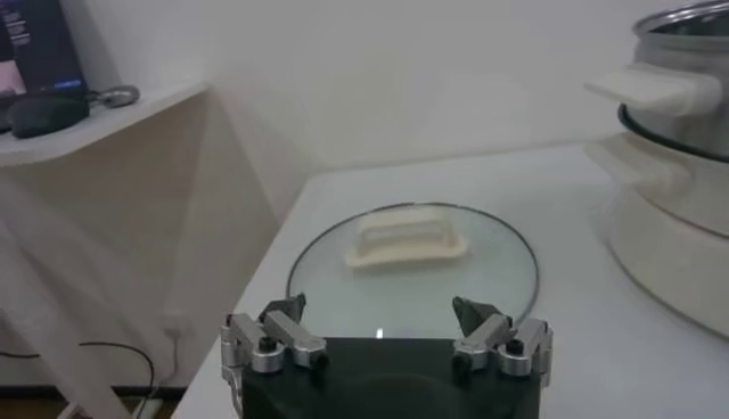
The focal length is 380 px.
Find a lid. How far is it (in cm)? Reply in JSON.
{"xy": [385, 300], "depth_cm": 37.7}
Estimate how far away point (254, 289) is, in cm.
43.1
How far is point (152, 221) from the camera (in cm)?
83.2
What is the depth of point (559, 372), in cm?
27.9
